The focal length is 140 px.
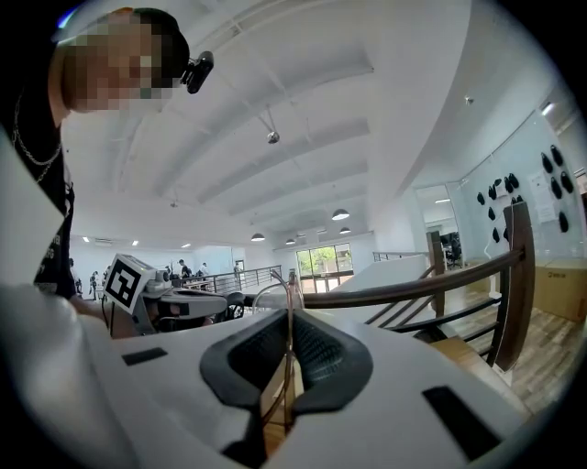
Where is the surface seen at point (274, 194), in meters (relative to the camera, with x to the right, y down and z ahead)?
(-0.657, -1.507, 4.669)

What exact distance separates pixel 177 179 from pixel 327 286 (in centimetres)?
670.0

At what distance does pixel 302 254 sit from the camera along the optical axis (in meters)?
6.435

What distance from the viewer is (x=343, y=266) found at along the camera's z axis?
19.684 ft

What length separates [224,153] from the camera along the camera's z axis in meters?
2.634

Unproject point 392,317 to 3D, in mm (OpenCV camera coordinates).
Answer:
(1355, 1097, 1516)

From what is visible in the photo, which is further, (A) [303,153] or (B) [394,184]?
(A) [303,153]

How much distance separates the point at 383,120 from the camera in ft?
5.144

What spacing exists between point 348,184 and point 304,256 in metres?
3.634

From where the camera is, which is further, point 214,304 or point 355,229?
point 355,229

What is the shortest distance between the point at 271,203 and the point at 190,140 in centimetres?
336.0

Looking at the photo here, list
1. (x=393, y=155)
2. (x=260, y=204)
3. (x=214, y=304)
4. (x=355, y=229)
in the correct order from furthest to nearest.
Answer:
(x=355, y=229) → (x=260, y=204) → (x=393, y=155) → (x=214, y=304)

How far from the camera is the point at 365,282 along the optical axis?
5.986 feet

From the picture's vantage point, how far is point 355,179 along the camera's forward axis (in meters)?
4.117

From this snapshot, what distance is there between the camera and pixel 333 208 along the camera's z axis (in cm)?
568.2

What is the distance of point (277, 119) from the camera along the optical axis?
207.8 cm

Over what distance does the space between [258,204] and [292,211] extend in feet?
4.497
